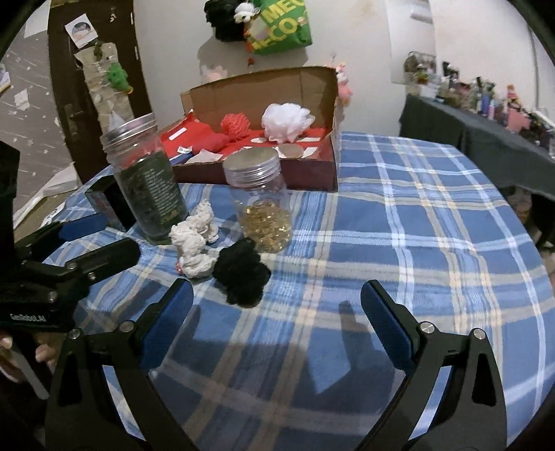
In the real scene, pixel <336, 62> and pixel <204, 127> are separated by 95.0 centimeters, point to point.
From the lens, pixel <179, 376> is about 10.0 centimeters away.
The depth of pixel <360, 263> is 14.5 centimeters.
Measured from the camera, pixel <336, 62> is 92.8 centimeters away.
